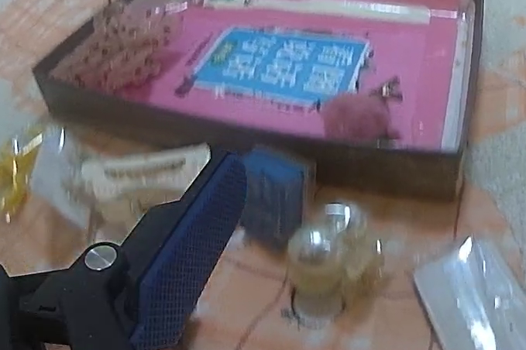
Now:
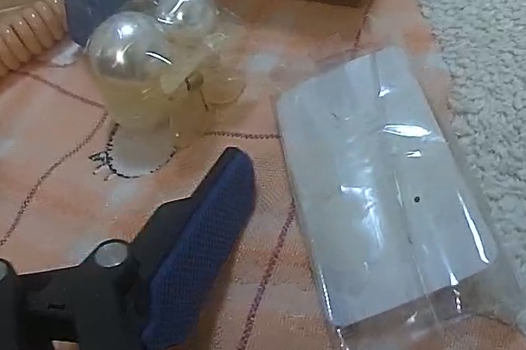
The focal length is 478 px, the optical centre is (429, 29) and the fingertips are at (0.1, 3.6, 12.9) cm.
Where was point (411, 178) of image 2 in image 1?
[507, 316]
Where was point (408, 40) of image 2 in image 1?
[490, 228]
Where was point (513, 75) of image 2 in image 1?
out of view
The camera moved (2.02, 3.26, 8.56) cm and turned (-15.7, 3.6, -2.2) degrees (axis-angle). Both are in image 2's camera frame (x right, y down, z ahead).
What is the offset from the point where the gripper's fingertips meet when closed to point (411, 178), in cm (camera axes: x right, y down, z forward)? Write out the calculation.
In image 1: (507, 316)
Lens distortion: too large to triangulate
Depth by eye ≈ 10.6 cm
Right of the camera = (x − centre x) × depth / focal length = (411 − 429) × 10.6 / 478 = -0.4 cm
Down from the camera = (y − centre y) × depth / focal length = (178 − 29) × 10.6 / 478 = 3.3 cm
From the fingertips = (right, down, depth) − fingertips = (-0.4, 3.3, 10.6) − (0.1, 3.6, 12.9) = (-0.5, -0.3, -2.3) cm
Would the fingertips close on that exact spot? yes
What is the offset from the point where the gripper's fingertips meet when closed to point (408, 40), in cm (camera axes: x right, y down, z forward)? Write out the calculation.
In image 1: (490, 228)
Lens distortion: too large to triangulate
Depth by eye ≈ 15.9 cm
Right of the camera = (x − centre x) × depth / focal length = (408 − 429) × 15.9 / 478 = -0.7 cm
Down from the camera = (y − centre y) × depth / focal length = (40 − 29) × 15.9 / 478 = 0.4 cm
From the fingertips = (right, down, depth) − fingertips = (-0.7, 0.4, 15.9) − (0.1, 3.6, 12.9) = (-0.8, -3.2, 3.0) cm
Would the fingertips close on that exact spot? no
